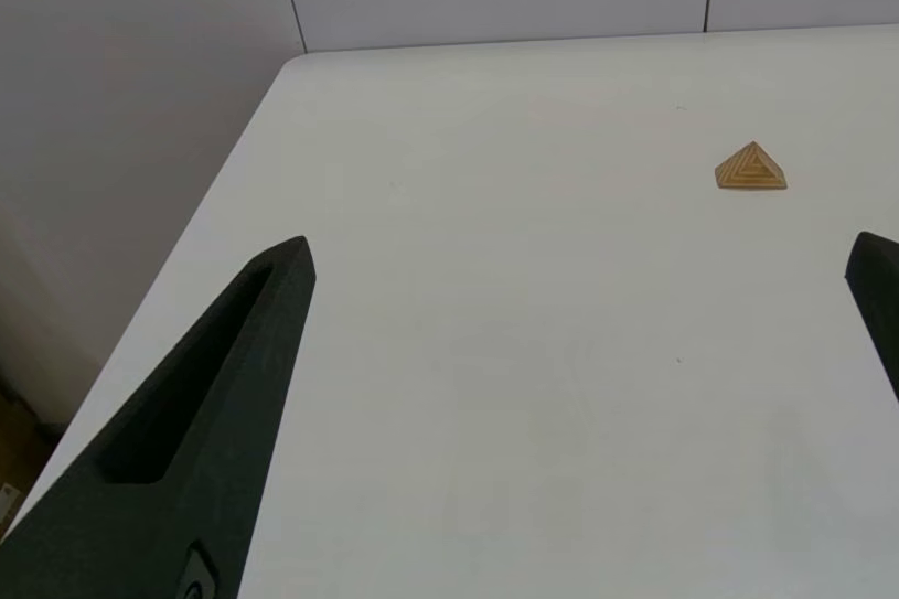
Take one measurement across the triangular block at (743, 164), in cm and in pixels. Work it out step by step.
Physical size ≈ 3.9 cm
Edges: (719, 164), (777, 164)
Size in pixels = 777 − 719 = 58 px
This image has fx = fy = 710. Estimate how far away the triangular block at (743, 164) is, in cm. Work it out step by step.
Distance = focal length × physical size / size in pixels = 710 × 3.9 / 58 = 47.7 cm
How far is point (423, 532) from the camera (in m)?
0.313
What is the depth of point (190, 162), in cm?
80.0
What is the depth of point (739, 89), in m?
0.608
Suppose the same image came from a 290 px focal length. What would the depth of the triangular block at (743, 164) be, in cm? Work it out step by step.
Distance = focal length × physical size / size in pixels = 290 × 3.9 / 58 = 19.5 cm
